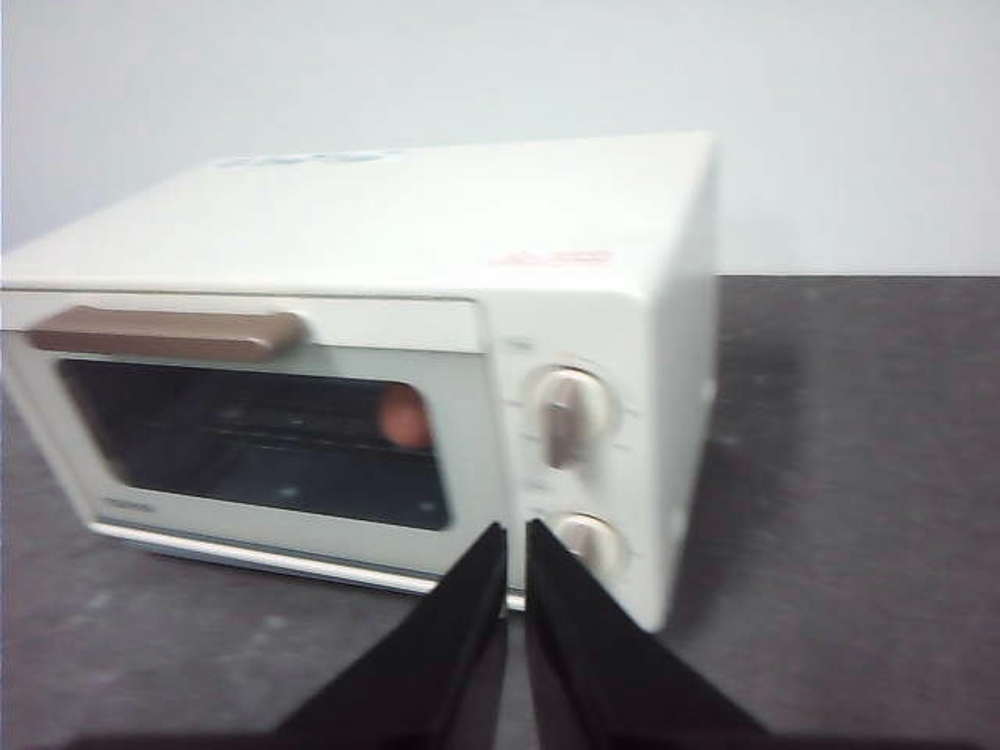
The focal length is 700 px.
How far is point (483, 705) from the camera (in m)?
0.093
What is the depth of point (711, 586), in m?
0.378
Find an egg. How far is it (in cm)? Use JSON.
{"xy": [407, 416], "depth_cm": 34.9}
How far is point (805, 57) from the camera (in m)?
0.580
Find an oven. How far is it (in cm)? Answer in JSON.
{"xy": [389, 235], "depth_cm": 31.6}
